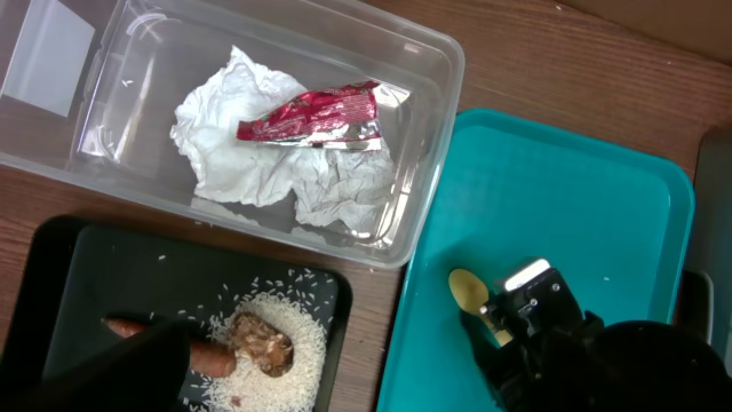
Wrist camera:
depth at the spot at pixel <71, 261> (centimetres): 34.0
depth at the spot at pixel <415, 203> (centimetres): 30.0
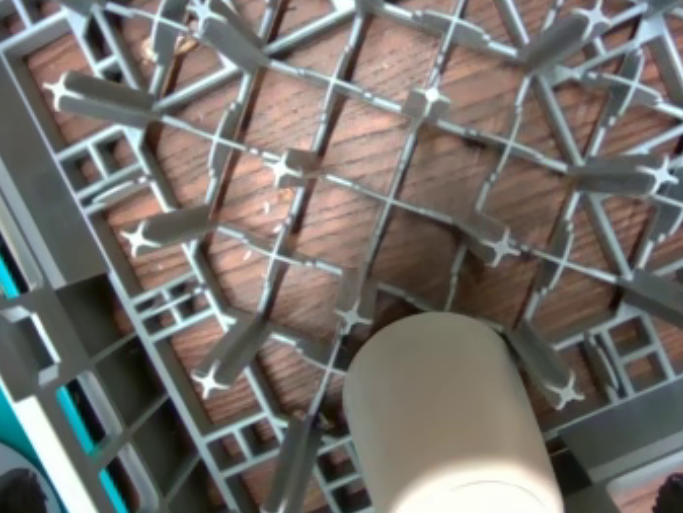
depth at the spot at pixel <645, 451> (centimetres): 25.2
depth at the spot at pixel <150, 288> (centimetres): 29.7
